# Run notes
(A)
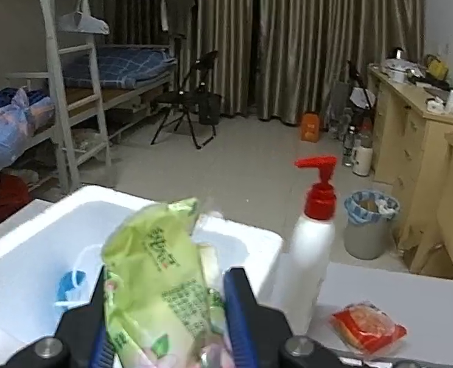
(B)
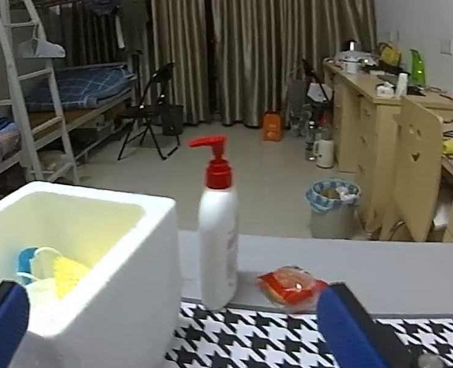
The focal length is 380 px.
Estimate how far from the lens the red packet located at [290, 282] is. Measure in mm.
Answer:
434
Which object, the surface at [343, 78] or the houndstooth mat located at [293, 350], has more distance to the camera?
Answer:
surface at [343, 78]
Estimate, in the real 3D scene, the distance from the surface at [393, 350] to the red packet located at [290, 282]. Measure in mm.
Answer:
365
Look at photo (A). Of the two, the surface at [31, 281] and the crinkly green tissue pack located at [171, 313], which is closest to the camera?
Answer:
crinkly green tissue pack located at [171, 313]
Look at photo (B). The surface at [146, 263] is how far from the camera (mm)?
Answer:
279
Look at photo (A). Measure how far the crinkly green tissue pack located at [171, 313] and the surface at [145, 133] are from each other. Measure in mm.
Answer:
3325
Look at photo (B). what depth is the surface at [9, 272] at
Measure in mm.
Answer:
318
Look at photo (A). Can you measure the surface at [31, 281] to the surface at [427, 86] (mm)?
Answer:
2663
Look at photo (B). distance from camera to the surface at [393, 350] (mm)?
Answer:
79
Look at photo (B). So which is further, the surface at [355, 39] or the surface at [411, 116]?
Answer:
surface at [355, 39]
